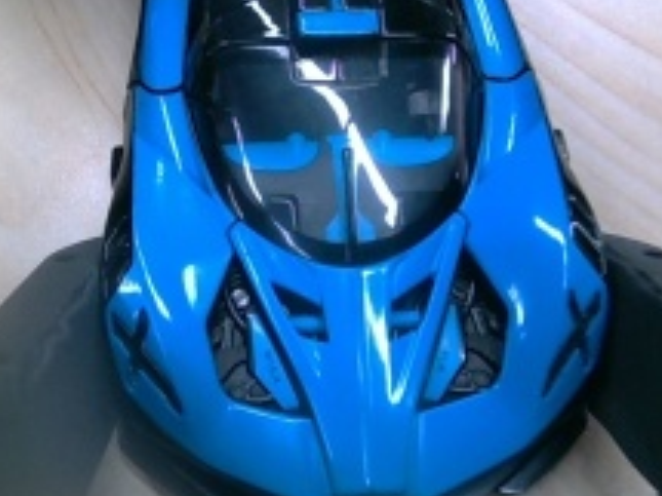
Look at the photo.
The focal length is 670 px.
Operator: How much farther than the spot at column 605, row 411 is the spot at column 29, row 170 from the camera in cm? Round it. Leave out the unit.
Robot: 3
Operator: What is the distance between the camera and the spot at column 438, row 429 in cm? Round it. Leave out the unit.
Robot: 7
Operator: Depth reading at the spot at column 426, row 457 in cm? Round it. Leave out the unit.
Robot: 7
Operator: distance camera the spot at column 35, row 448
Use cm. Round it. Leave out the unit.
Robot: 6
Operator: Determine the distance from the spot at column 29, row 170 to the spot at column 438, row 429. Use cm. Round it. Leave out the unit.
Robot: 9
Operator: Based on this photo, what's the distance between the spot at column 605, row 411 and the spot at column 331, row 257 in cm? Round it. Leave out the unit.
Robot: 4
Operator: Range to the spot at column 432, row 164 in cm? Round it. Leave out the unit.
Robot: 8
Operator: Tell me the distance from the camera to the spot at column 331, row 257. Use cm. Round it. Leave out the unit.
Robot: 8
